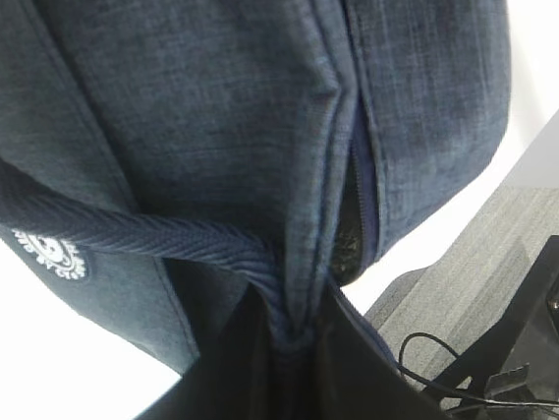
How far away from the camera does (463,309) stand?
1751 mm

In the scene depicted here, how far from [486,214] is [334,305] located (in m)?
1.894

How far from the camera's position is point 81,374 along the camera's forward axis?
257 millimetres

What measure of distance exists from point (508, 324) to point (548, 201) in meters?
1.860

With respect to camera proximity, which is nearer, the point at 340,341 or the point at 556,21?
the point at 340,341

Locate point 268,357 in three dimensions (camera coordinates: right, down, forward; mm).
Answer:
(-2, 26, 88)

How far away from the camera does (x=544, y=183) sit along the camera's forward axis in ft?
4.838

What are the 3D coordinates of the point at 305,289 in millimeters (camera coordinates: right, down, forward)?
(5, 16, 98)

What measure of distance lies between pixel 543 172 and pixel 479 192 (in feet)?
3.762

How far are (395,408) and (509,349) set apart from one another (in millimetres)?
471

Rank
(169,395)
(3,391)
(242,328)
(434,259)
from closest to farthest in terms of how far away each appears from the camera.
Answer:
(169,395) → (242,328) → (3,391) → (434,259)

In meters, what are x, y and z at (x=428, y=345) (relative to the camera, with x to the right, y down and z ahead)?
(0.493, 0.446, 1.632)

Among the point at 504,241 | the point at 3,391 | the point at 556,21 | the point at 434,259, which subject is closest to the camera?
the point at 3,391

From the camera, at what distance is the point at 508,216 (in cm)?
191.9

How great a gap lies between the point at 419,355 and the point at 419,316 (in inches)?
4.87

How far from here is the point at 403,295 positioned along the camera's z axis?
5.168ft

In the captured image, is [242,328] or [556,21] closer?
[242,328]

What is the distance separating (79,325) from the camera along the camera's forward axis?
0.840 ft

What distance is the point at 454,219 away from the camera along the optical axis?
44.2 centimetres

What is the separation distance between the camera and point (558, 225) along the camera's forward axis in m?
2.144

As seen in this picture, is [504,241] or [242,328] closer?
[242,328]

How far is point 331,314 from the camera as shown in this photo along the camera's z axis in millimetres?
99
